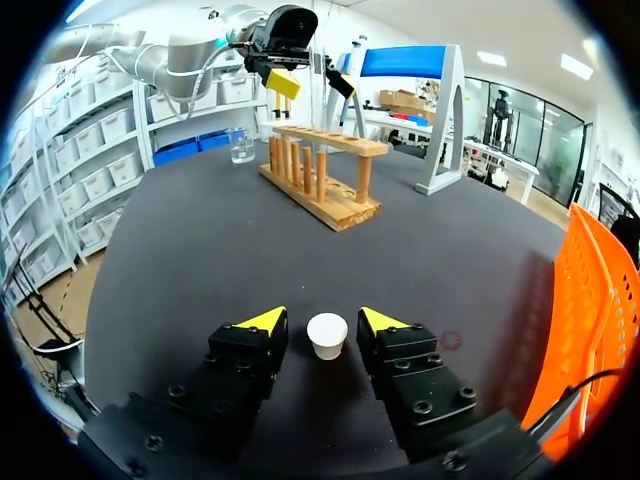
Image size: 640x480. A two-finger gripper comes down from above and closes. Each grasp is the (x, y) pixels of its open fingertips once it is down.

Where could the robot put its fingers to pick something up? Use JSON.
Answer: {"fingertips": [[293, 343], [362, 343]]}

